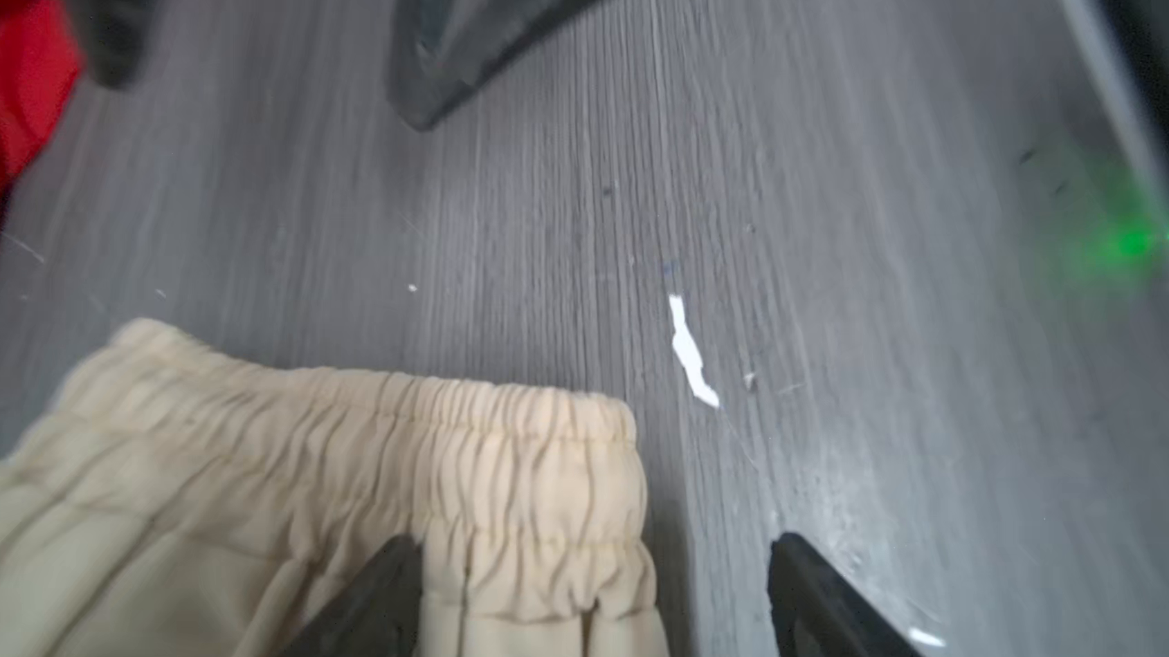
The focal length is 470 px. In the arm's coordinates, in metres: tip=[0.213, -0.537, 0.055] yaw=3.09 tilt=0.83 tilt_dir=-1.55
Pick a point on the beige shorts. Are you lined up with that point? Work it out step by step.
Beige shorts: at (120, 566)
Going straight down, the gripper lands at: (589, 561)
Offset right in the image ≈ -0.106 m
Offset up in the image ≈ 0.000 m
Image right, in the arm's axes = (cos(yaw), sin(yaw)) = (cos(3.09), sin(3.09)) = (-0.999, 0.052)
Image up, in the arm's axes = (-sin(yaw), cos(yaw)) = (-0.052, -0.999)
Move = offset right × image right + offset up × image up = -0.106 × (-0.999, 0.052) + 0.000 × (-0.052, -0.999) = (0.106, -0.006) m
Goal = tip + move = (0.213, -0.537) + (0.106, -0.006) = (0.319, -0.543) m
Distance to move = √(0.106² + (-0.006)²) = 0.106 m
Lined up (within 0.02 m)? 0.106 ≥ 0.02, so no
